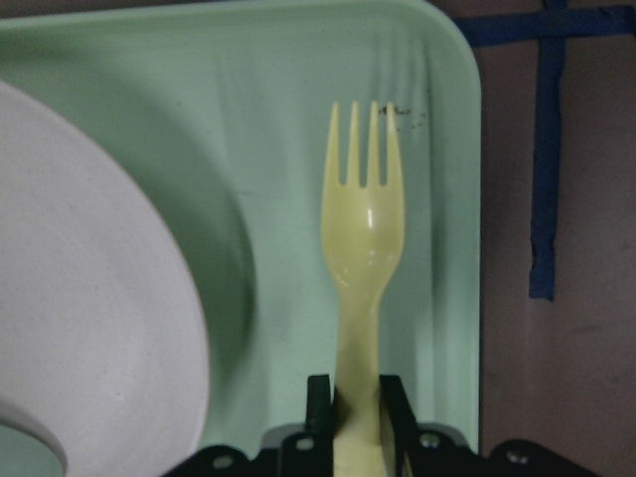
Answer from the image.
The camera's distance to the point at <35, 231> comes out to 167 mm.
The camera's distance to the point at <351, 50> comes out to 161 mm.
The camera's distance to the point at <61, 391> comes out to 183 mm.
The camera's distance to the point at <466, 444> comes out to 115 mm.
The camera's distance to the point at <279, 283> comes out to 179 mm.
